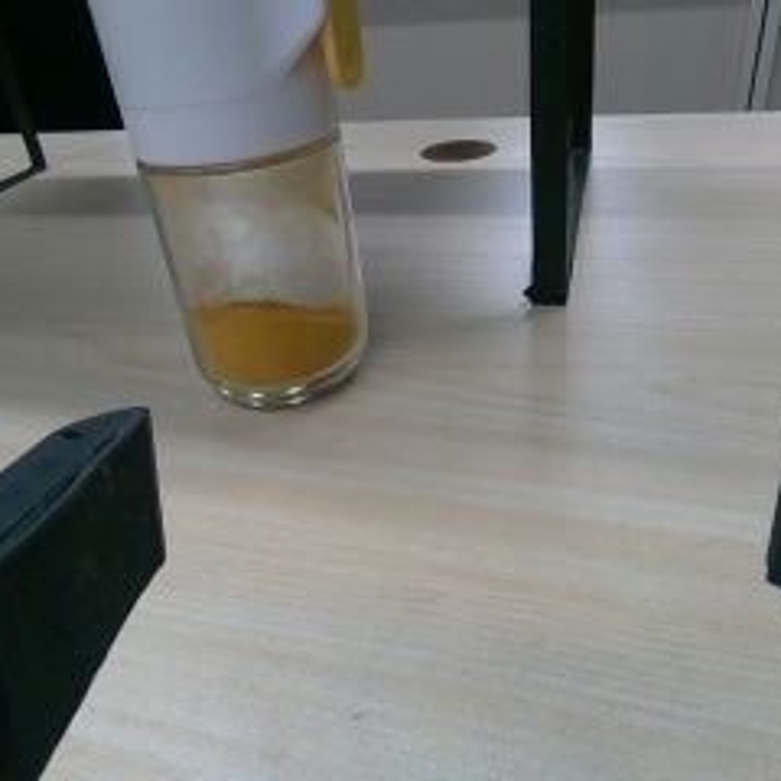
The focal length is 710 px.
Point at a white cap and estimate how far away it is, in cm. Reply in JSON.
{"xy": [216, 60], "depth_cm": 18.8}
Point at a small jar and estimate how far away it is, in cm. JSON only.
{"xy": [255, 226], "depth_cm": 21.8}
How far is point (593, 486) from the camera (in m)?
0.212
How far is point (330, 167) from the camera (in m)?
0.223
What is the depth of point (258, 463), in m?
0.234
